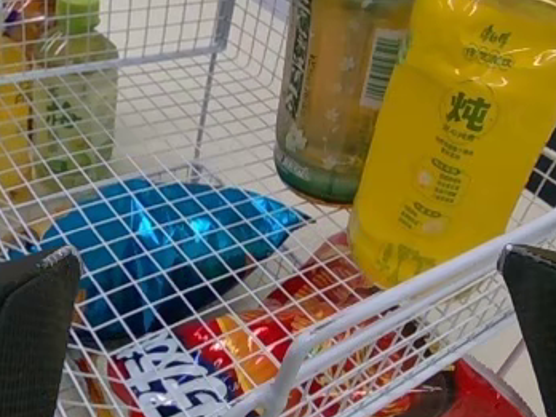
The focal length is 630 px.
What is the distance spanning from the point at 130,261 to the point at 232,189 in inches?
2.98

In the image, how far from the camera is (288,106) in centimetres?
27.7

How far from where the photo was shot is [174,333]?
0.285m

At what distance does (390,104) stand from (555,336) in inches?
5.69

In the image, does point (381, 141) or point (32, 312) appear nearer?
point (32, 312)

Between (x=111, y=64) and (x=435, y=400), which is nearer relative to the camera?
(x=435, y=400)

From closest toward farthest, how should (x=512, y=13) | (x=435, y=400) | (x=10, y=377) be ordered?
1. (x=10, y=377)
2. (x=512, y=13)
3. (x=435, y=400)

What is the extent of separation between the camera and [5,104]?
350mm

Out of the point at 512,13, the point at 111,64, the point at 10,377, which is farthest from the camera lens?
the point at 111,64

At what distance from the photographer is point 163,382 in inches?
10.44

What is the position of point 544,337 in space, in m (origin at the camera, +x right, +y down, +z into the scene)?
(0.038, 0.018, 0.090)

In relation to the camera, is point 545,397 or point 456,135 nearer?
point 545,397

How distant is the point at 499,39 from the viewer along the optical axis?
0.189m

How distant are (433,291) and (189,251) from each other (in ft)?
0.611

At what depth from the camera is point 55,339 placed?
8.9cm

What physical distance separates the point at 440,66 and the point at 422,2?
0.022 m

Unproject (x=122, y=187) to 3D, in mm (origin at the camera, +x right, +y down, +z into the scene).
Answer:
(-83, -11, 328)

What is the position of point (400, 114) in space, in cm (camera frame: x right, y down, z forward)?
(4.2, -3.2, 21.6)

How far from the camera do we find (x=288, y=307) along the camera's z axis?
0.286 meters

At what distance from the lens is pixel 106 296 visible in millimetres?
288

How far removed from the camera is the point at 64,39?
40.3 cm

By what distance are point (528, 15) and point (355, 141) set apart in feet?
0.310

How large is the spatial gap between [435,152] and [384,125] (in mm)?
25
